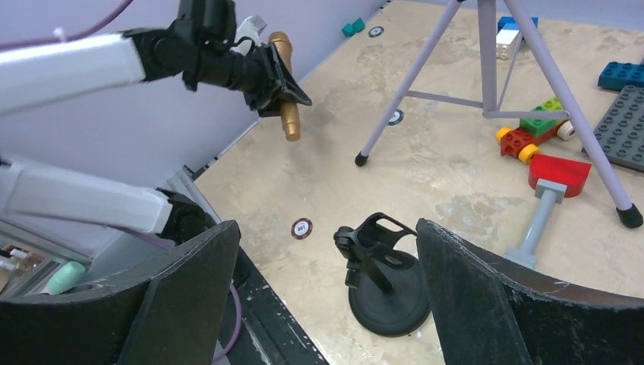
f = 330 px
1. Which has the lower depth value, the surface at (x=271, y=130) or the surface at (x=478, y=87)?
surface at (x=478, y=87)
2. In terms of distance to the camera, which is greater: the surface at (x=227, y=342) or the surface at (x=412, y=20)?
surface at (x=412, y=20)
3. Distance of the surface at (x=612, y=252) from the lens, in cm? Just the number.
37.4
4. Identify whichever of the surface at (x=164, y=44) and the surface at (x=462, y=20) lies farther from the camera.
surface at (x=462, y=20)
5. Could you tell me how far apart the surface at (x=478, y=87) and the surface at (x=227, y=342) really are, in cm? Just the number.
59.9
